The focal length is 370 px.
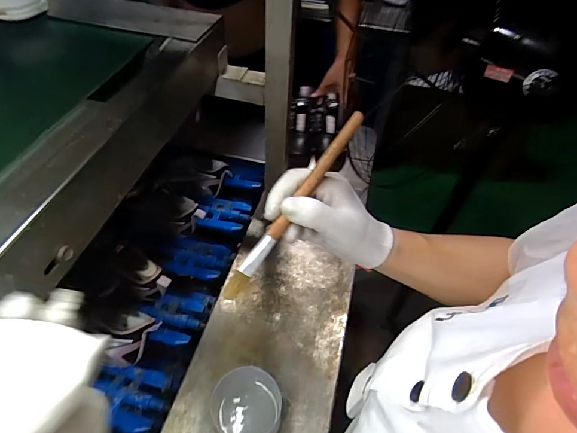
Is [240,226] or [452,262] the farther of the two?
[240,226]

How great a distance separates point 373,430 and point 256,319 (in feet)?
1.29

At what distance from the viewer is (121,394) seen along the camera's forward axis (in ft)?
1.96

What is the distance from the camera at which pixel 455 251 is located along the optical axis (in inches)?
14.88

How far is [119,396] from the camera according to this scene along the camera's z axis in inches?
23.40

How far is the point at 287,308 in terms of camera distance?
2.220 ft

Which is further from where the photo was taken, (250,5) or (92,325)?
(250,5)

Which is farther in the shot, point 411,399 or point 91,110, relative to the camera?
point 91,110

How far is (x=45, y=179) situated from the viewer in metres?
0.34

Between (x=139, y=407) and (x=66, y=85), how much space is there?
506 mm

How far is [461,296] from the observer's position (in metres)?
0.40

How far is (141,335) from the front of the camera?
636 millimetres

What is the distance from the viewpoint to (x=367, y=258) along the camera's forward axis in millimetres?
351

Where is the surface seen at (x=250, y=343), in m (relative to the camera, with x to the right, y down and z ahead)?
(-0.065, 0.215, 0.629)

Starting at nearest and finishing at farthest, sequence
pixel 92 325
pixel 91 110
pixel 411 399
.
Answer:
pixel 411 399
pixel 91 110
pixel 92 325

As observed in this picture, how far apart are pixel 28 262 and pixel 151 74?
12.48 inches

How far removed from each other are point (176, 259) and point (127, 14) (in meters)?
0.46

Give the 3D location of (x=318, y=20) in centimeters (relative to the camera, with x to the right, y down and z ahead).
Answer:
(13.1, -85.8, 163.1)

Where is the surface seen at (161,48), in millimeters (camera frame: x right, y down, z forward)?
(-181, -240, 530)

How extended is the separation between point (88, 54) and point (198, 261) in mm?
423

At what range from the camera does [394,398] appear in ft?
0.94

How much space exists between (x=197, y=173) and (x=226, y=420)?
0.57 meters

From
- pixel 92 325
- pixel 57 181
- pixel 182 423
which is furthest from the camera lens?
pixel 92 325
